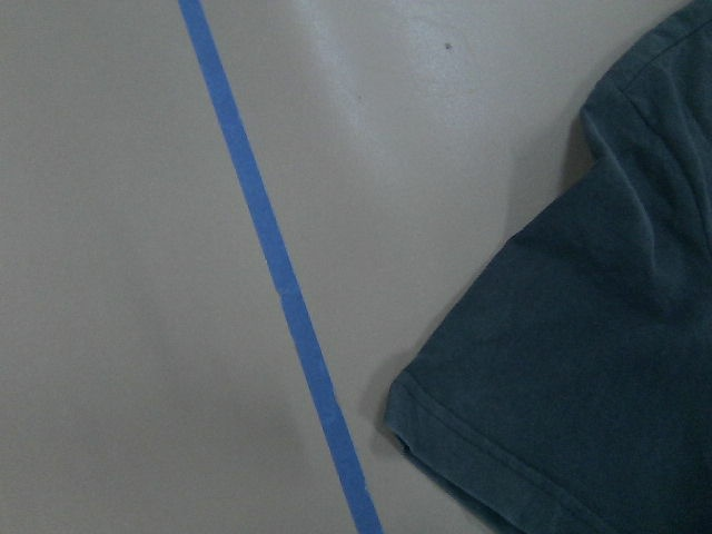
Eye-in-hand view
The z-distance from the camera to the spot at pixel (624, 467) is 238 mm.
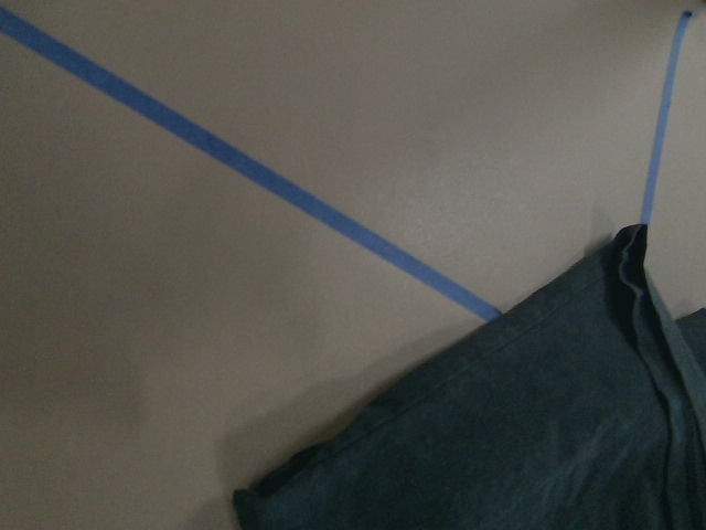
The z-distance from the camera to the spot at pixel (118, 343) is 200 mm.
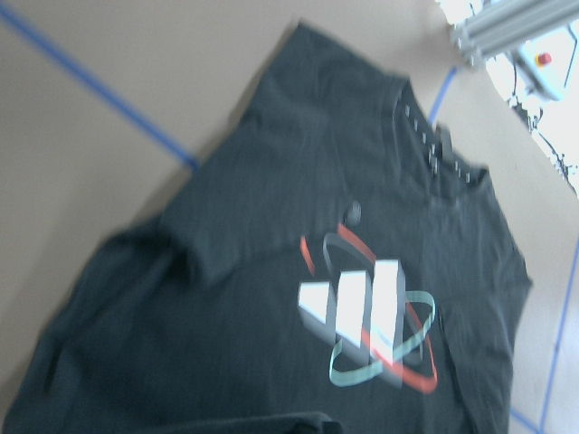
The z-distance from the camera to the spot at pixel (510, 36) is 528 mm.
